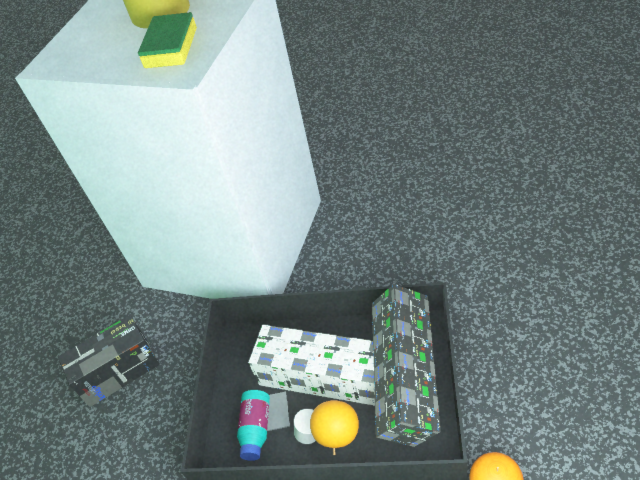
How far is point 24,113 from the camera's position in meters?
1.715

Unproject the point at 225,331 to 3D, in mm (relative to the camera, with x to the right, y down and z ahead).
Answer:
(-168, 163, 1157)

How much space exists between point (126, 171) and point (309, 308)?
380mm

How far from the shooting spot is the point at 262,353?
1.026m

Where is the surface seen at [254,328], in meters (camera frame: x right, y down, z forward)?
(-0.116, 0.157, 1.151)

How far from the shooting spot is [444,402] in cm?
100.6

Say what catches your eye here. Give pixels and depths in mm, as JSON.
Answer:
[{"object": "sponge", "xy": [167, 40], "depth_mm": 848}]

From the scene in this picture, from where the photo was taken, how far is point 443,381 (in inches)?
40.49

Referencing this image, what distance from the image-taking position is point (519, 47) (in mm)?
1562

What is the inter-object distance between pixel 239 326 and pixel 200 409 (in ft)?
0.615

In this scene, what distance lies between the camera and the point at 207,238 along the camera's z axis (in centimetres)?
106.0

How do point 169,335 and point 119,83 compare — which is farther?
point 169,335

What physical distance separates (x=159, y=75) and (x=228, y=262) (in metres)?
0.361

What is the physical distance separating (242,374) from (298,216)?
12.26 inches

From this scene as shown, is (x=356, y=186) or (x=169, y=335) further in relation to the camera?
(x=356, y=186)

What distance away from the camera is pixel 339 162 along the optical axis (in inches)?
55.11

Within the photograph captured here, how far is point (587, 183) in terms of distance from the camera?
4.104 ft

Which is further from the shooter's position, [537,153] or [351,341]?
[537,153]
